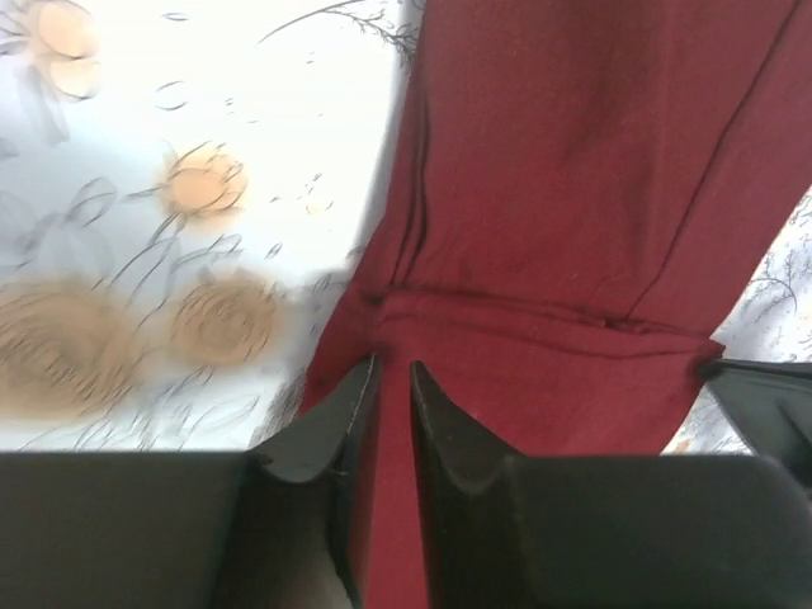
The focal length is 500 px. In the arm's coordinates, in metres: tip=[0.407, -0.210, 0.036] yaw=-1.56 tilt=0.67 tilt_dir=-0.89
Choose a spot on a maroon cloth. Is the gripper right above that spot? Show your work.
Maroon cloth: at (604, 159)
Spot straight below the gripper: (365, 345)
Gap right in the image ≈ 0.093 m
Gap up in the image ≈ 0.052 m
Image right, in the arm's axes = (cos(yaw), sin(yaw)) = (cos(-1.56), sin(-1.56)) = (0.011, -1.000)
Image up, in the arm's axes = (-sin(yaw), cos(yaw)) = (1.000, 0.011)
Move = gap right × image right + gap up × image up = 0.093 × (0.011, -1.000) + 0.052 × (1.000, 0.011) = (0.053, -0.092) m
Target = tip + move = (0.407, -0.210) + (0.053, -0.092) = (0.460, -0.302) m
Distance to move = √(0.053² + (-0.092)²) = 0.106 m
Lined up (within 0.02 m)? 0.106 ≥ 0.02, so no
